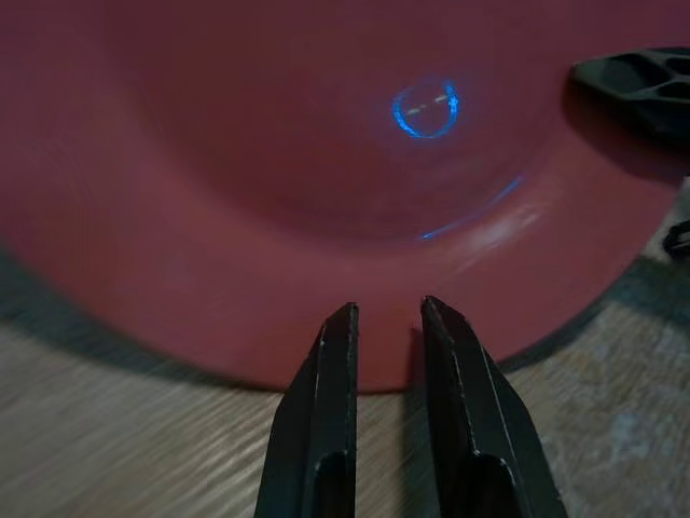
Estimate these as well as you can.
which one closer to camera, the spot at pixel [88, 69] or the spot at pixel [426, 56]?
The spot at pixel [88, 69]
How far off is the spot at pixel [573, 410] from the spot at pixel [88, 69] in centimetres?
Approximately 15 centimeters
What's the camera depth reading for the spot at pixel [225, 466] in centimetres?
Approximately 9 centimeters
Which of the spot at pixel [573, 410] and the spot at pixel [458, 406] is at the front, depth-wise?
The spot at pixel [458, 406]
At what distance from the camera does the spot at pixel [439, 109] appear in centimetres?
Approximately 12 centimeters
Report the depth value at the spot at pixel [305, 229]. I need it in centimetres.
Approximately 12 centimeters
